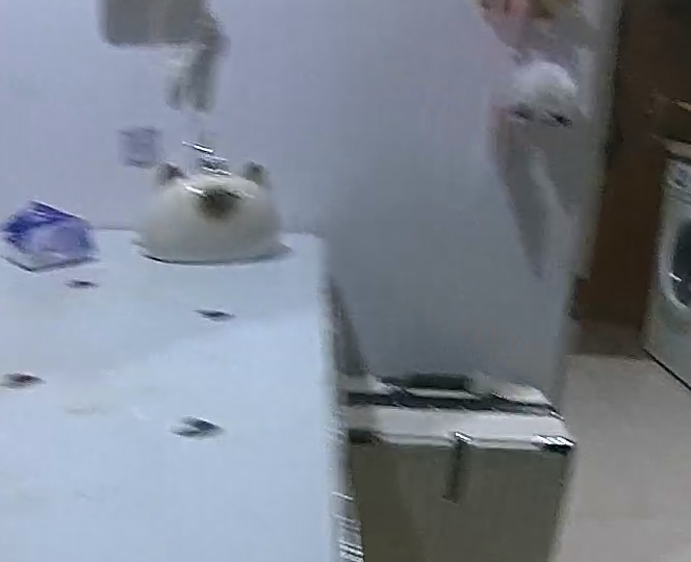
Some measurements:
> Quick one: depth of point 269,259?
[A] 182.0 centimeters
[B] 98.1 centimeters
B
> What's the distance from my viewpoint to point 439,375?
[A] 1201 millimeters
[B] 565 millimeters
A
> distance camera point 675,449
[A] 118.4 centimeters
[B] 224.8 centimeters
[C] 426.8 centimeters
B
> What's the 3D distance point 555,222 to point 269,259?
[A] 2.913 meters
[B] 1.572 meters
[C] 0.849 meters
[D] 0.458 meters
D
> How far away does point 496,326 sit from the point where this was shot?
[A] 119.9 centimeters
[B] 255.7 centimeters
A
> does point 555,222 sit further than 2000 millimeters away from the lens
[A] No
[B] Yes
A
